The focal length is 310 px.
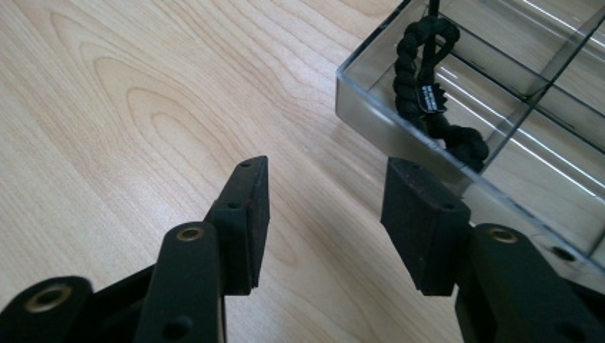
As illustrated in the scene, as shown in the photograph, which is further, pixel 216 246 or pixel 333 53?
pixel 333 53

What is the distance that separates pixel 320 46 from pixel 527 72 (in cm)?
10.3

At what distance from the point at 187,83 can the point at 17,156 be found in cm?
9.5

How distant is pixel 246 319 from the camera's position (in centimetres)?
13.2

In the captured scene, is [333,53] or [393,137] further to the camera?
[333,53]

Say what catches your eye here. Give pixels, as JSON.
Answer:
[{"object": "black braided cord", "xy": [428, 86]}]

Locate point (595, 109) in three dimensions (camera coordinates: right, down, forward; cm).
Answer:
(13.7, -2.9, 14.4)

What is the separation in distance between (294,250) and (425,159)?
2.65 inches

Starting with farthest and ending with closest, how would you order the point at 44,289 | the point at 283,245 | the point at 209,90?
1. the point at 209,90
2. the point at 283,245
3. the point at 44,289

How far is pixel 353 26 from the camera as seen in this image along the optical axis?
0.543 ft

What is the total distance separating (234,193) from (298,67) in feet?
0.339

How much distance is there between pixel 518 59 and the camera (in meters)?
0.153

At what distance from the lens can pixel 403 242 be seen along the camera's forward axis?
86 millimetres

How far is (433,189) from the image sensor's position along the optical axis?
7.9 cm

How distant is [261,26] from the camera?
6.68 inches

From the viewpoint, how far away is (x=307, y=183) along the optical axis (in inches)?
5.72

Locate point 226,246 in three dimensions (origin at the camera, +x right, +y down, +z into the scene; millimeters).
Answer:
(-18, 18, 73)

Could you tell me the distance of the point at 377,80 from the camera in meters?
0.155
